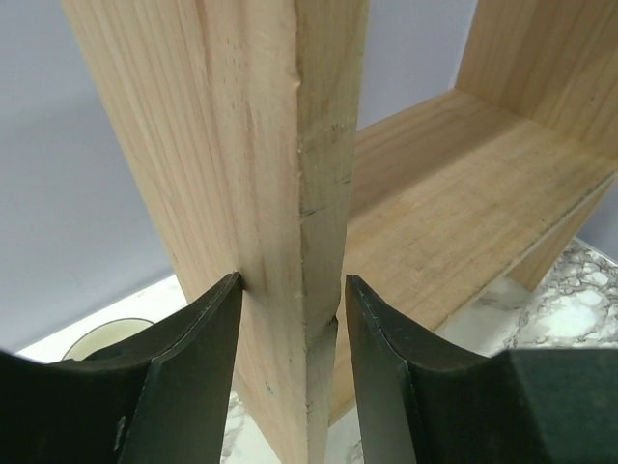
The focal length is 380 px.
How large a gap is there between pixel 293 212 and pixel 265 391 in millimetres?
152

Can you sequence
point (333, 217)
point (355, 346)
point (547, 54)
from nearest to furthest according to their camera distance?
1. point (333, 217)
2. point (355, 346)
3. point (547, 54)

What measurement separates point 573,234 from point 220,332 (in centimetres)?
43.0

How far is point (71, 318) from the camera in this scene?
480 mm

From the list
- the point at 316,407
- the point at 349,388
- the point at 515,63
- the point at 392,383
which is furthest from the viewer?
the point at 515,63

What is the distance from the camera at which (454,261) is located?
27.4cm

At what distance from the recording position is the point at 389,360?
0.072 metres

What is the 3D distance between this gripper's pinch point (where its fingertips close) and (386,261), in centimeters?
14.1

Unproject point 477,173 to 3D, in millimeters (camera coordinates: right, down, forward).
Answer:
(151, -58, 344)

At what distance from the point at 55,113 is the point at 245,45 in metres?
0.347

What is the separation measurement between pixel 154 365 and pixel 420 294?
216 millimetres

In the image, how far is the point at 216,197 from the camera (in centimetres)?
13.1

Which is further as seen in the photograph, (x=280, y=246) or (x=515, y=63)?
(x=515, y=63)

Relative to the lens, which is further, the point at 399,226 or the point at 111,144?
the point at 111,144

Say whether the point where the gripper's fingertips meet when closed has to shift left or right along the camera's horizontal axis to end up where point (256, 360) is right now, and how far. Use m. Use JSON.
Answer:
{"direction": "left", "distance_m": 0.022}

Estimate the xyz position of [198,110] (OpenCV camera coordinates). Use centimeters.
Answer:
(-3.3, -3.7, 11.1)

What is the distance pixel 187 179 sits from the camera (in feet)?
0.483

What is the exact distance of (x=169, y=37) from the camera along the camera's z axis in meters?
0.103

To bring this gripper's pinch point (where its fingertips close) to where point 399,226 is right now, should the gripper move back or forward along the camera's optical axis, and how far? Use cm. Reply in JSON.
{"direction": "forward", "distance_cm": 15.1}

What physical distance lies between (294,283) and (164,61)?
77mm

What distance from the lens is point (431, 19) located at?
1.873 feet

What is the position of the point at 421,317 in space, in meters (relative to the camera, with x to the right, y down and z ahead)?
(0.071, 0.052, 0.244)

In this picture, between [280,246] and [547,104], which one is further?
[547,104]

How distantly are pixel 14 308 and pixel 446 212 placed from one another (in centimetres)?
47.4

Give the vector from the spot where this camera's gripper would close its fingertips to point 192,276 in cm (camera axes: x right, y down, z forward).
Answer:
(-6.5, 0.5, 7.8)

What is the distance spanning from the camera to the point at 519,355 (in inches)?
1.35

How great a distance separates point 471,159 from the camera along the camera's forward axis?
1.174ft
